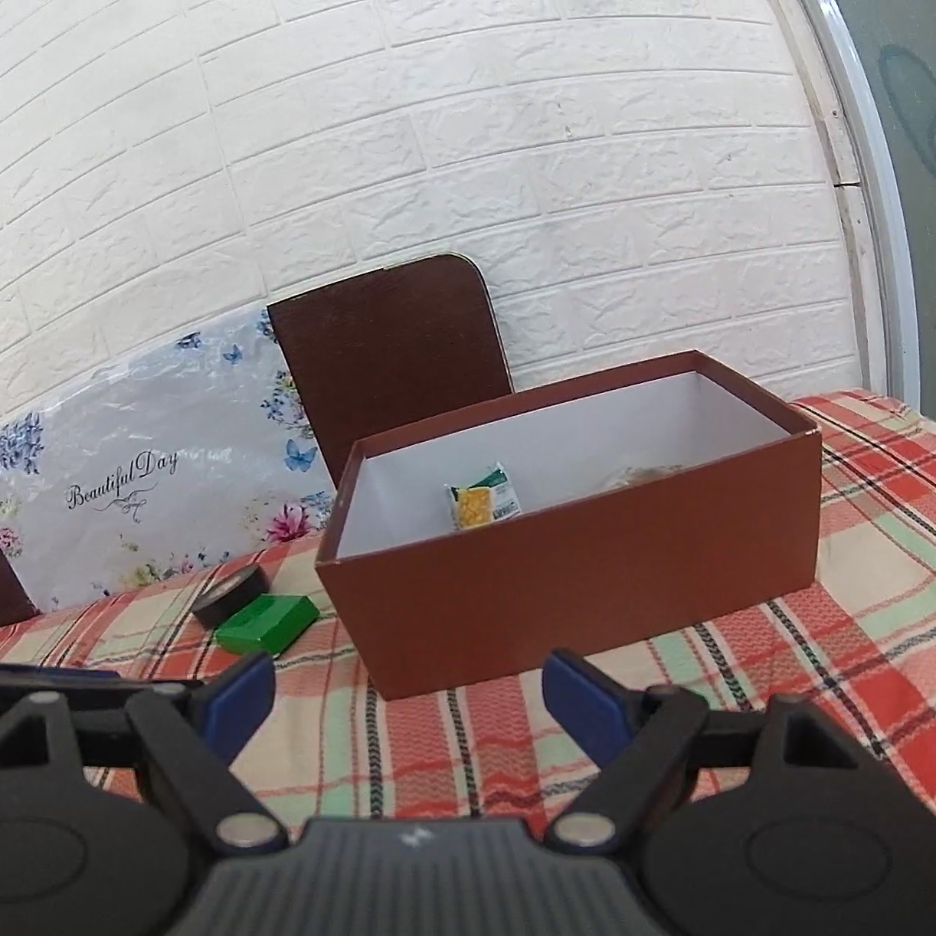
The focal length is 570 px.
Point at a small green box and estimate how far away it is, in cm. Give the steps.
Position in the image: (271, 623)
Endpoints: (232, 652), (307, 597)
Size in pixels = √((307 − 232)² + (652 − 597)²) = 93 px
Physical size ≈ 7.0 cm
Depth = focal length × physical size ÷ size in pixels = 570 × 7.0 ÷ 93 = 42.9 cm
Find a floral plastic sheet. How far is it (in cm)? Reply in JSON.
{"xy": [181, 461], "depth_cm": 55.2}
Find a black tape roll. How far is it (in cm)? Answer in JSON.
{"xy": [246, 586], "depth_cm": 44.2}
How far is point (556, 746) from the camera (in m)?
0.25
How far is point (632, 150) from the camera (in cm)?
44.4
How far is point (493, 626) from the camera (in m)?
0.29
